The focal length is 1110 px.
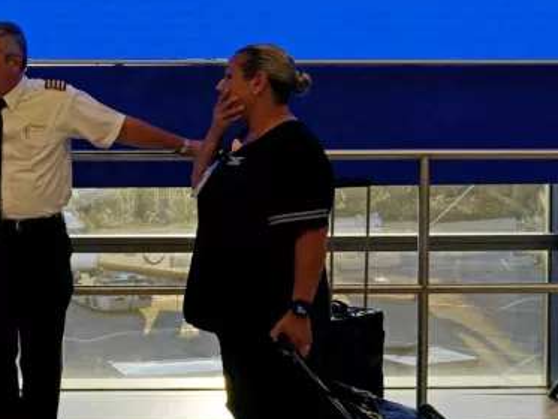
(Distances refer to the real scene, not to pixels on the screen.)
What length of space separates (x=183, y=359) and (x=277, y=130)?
237 cm

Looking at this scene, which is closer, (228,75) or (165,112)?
(228,75)

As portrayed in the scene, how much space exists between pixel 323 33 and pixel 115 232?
1.28 metres

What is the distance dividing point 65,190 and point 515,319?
8.33ft

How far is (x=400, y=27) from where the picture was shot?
4.29 metres

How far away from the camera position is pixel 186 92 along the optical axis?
418 centimetres

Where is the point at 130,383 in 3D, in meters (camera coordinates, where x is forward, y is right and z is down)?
(4.93, -0.66, 0.78)

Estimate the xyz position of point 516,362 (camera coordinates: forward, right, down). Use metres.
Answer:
(5.26, 1.06, 0.69)

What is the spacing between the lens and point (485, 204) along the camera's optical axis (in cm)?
507

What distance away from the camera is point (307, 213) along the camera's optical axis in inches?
110

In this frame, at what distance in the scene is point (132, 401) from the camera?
15.0 feet

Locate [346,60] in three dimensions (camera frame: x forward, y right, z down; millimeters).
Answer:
(4244, 249, -562)

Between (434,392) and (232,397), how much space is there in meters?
2.02

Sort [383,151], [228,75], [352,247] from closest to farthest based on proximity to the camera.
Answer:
1. [228,75]
2. [383,151]
3. [352,247]

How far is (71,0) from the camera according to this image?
4.08 metres

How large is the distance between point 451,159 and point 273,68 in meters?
1.41

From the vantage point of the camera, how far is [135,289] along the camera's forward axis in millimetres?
3837

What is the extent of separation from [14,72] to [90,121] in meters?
0.28

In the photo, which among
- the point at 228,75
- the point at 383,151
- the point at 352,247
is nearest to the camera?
the point at 228,75

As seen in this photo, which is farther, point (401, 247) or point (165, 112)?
point (401, 247)

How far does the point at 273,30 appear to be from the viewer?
166 inches

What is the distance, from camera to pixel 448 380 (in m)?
5.21

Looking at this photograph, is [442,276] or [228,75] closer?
[228,75]
